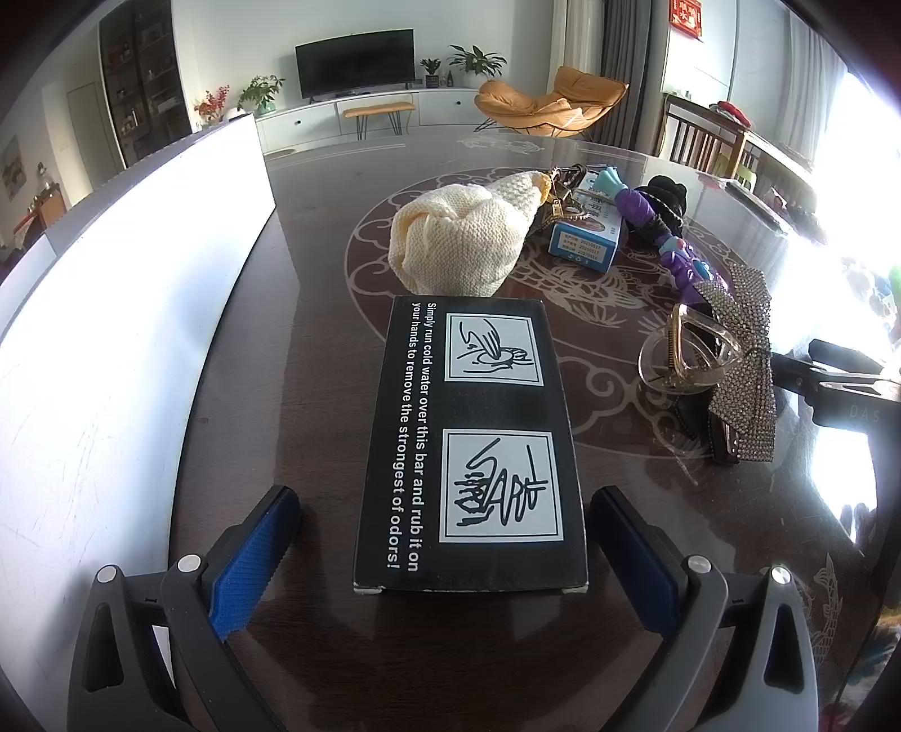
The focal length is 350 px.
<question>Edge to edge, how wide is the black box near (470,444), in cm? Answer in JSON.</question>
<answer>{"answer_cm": 6.2}</answer>
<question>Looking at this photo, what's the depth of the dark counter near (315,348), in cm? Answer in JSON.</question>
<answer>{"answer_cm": 16.6}</answer>
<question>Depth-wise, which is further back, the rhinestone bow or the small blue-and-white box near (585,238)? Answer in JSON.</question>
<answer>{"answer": "small blue-and-white box"}</answer>
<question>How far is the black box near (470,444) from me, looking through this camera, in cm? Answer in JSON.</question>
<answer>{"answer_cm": 10.3}</answer>
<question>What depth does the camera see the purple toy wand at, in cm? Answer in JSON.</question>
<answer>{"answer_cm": 17.8}</answer>
